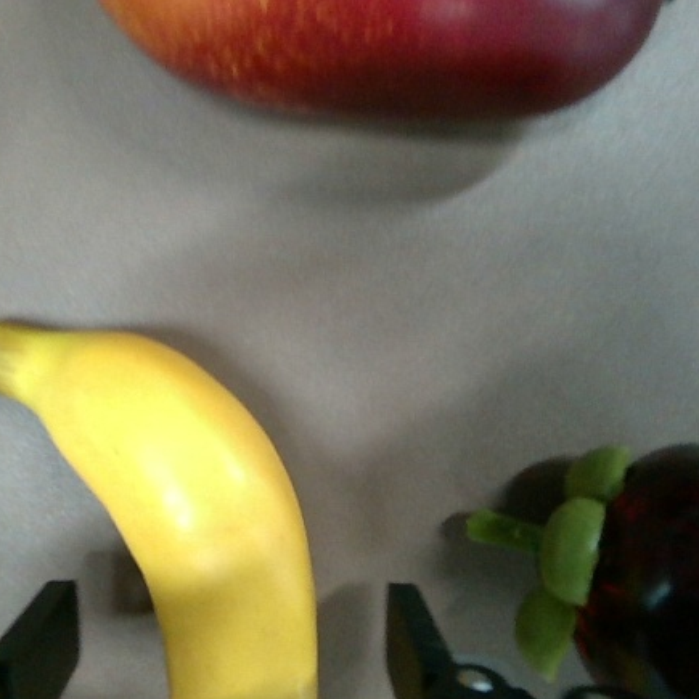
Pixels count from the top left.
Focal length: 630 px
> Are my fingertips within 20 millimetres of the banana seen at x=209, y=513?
No.
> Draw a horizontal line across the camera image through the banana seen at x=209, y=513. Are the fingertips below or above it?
Below.
